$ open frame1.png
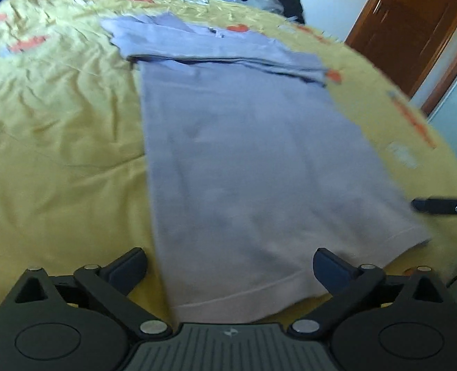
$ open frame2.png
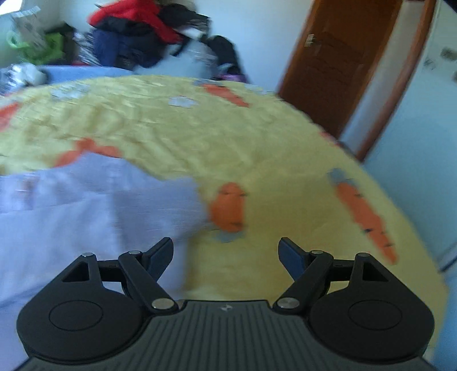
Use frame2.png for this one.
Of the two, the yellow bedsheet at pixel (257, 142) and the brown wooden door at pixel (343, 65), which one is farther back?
the brown wooden door
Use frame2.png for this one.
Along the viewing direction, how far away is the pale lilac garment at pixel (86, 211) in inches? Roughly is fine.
about 7 inches
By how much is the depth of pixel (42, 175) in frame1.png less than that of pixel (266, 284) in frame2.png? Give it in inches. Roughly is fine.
2 inches
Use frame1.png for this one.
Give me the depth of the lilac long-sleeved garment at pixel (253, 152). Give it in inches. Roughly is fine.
about 9 inches
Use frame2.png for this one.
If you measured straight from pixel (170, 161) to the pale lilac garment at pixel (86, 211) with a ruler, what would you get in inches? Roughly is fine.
about 5 inches
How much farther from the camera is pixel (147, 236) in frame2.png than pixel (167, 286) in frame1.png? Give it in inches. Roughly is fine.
2 inches
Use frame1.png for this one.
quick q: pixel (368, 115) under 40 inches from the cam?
yes
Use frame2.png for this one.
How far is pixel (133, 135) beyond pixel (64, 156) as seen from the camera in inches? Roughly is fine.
about 3 inches
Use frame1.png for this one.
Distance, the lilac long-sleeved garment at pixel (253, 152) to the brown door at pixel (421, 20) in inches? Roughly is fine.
about 99 inches
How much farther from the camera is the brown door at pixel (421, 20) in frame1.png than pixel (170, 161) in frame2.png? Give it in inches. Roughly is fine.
46 inches
